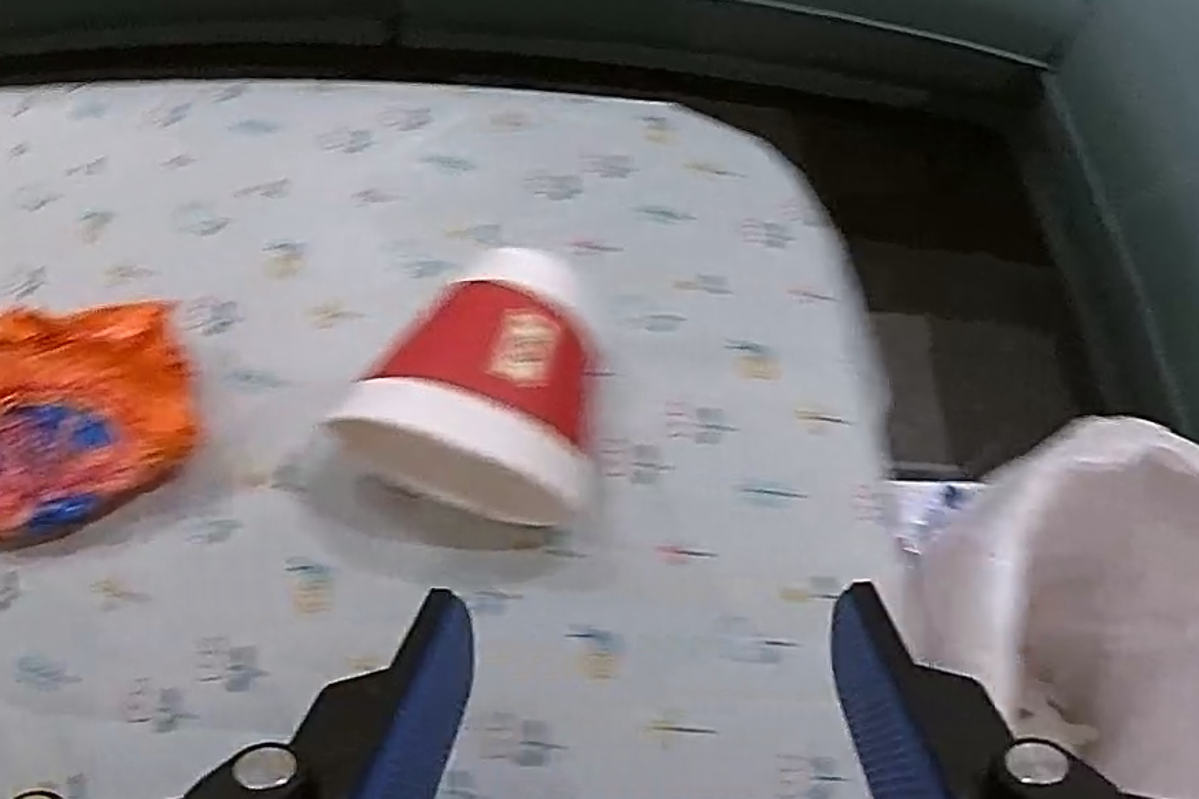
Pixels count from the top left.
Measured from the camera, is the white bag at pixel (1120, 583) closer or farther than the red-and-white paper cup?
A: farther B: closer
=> A: farther
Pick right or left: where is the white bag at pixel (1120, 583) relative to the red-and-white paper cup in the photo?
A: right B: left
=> A: right
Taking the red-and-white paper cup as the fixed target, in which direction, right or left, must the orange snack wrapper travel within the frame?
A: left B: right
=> B: right
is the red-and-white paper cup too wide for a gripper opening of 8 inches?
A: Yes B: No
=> B: No
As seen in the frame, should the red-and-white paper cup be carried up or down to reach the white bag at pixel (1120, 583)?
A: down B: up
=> A: down
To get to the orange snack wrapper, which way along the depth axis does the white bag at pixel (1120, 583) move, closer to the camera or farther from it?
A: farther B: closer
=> B: closer
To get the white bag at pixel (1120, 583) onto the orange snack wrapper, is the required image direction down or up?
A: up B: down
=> A: up
